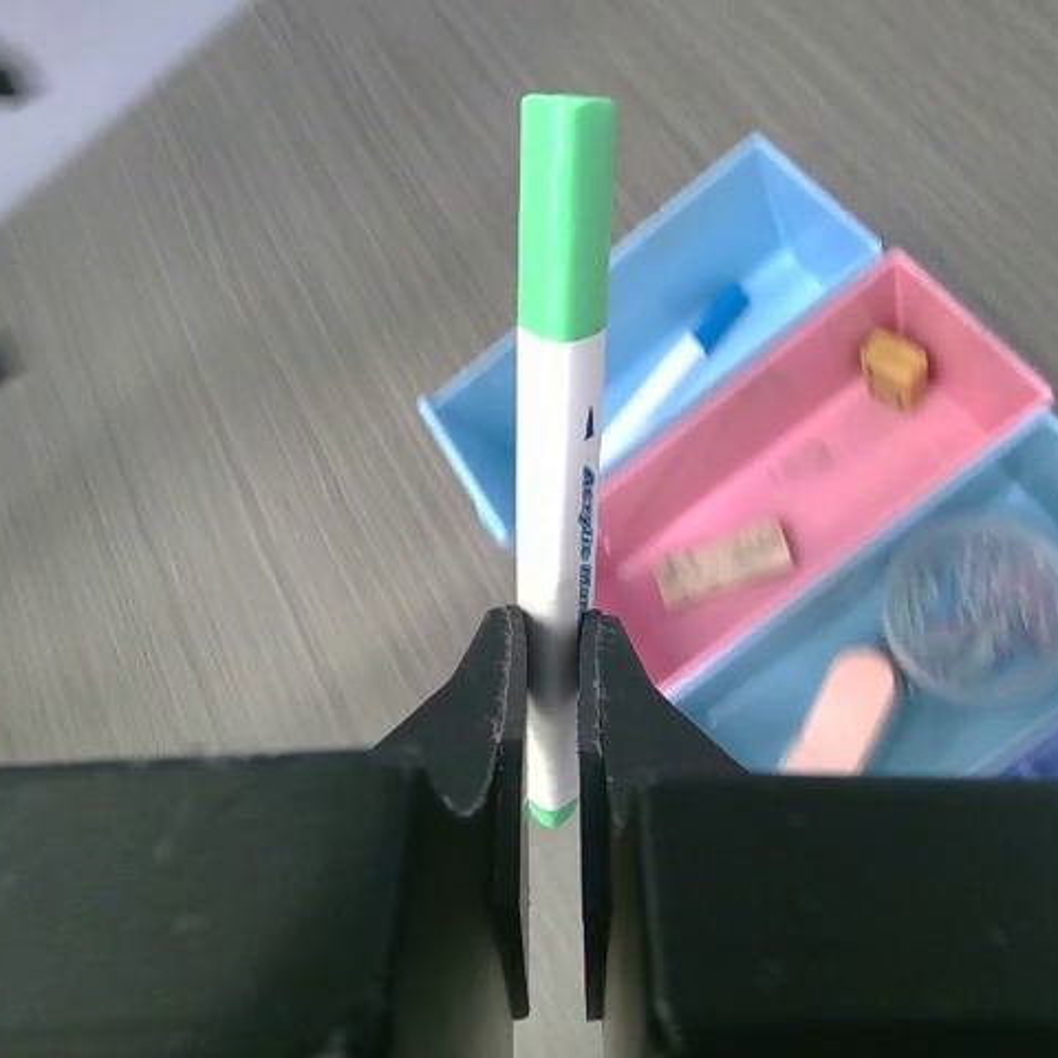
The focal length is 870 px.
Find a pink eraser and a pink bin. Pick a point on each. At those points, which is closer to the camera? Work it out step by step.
Pink eraser: pixel (851, 710), depth ~ 28.8 cm
Pink bin: pixel (792, 446), depth ~ 35.8 cm
Comparison: 28.8 < 35.8
Closer to the camera: pink eraser
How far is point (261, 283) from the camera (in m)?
0.493
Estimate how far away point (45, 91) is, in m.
0.567
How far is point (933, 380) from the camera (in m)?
0.342
